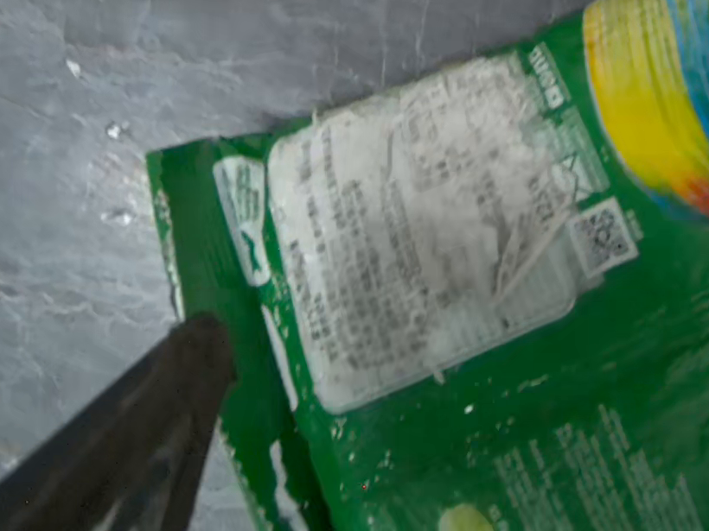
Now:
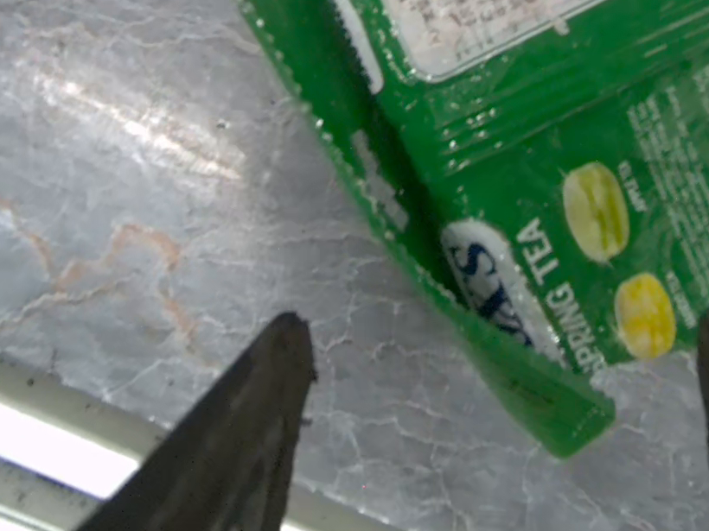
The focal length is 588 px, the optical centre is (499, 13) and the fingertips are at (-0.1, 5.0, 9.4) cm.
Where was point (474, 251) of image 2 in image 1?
out of view
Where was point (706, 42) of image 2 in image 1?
[567, 400]
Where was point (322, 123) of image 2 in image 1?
[231, 441]
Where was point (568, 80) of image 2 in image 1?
[444, 426]
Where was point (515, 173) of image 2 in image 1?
[399, 505]
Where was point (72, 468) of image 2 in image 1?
out of view
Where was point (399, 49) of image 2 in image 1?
[310, 381]
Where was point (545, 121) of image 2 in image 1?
[426, 460]
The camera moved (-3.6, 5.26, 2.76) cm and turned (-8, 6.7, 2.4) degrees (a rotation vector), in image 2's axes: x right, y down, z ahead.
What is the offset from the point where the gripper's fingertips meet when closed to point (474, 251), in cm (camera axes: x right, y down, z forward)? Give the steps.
Same point in image 1: out of view, so can't triangulate
Estimated depth ≈ 10.5 cm
Right of the camera ≈ -0.5 cm
Down from the camera ≈ 4.0 cm
From the fingertips = (right, down, depth) - fingertips = (-0.5, 4.0, 10.5) - (-0.1, 5.0, 9.4) = (-0.4, -1.0, 1.1) cm
Would the fingertips close on that exact spot? maybe
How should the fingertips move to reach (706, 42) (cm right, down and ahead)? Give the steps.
Same point in image 1: (567, 400)
Lens distortion: small, but non-square pixels can throw off triangulation
Estimated depth ≈ 10.5 cm
Right of the camera = (x - centre x) * depth / focal length = (706 - 499) * 10.5 / 588 = 3.7 cm
Down from the camera = (y - centre y) * depth / focal length = (42 - 13) * 10.5 / 588 = 0.5 cm
From the fingertips = (right, down, depth) - fingertips = (3.7, 0.5, 10.5) - (-0.1, 5.0, 9.4) = (3.8, -4.5, 1.1) cm
Would the fingertips close on that exact spot? no
